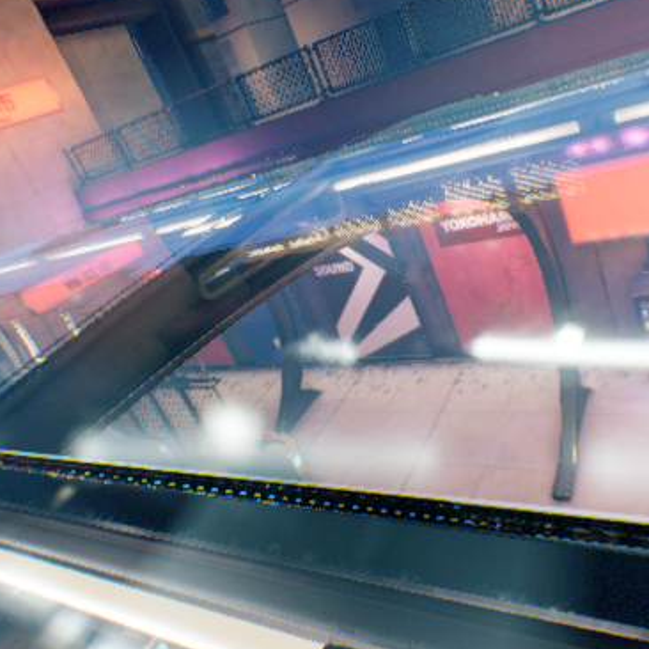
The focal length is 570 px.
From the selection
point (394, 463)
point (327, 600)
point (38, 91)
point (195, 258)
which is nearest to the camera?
point (327, 600)

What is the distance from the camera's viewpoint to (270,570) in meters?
1.64

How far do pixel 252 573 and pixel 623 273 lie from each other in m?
11.5

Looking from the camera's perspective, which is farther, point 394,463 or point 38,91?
point 38,91

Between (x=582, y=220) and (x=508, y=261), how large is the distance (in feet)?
6.33

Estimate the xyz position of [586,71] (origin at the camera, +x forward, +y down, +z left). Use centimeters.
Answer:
(597, -289, -299)

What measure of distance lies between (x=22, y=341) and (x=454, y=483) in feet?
43.3

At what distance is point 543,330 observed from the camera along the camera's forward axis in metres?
12.7

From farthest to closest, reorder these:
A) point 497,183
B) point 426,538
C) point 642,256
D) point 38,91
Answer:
point 38,91 > point 642,256 > point 497,183 > point 426,538

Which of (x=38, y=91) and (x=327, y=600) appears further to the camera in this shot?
(x=38, y=91)

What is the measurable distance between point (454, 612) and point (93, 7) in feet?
84.1

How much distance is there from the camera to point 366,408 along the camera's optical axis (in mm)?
14496

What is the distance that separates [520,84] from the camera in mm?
10031

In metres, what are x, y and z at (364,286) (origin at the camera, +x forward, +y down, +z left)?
(14.65, -1.05, -1.07)

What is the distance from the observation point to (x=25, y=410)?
297cm

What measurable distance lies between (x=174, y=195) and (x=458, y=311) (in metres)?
7.09

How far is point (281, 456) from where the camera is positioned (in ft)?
40.4

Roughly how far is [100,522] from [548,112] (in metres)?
3.76

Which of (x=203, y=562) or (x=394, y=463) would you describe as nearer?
(x=203, y=562)

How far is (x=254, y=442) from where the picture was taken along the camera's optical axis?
42.3 ft

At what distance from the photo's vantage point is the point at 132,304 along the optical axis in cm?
335

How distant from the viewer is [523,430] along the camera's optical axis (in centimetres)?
1154

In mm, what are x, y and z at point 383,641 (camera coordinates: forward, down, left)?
(1361, 699, -140)
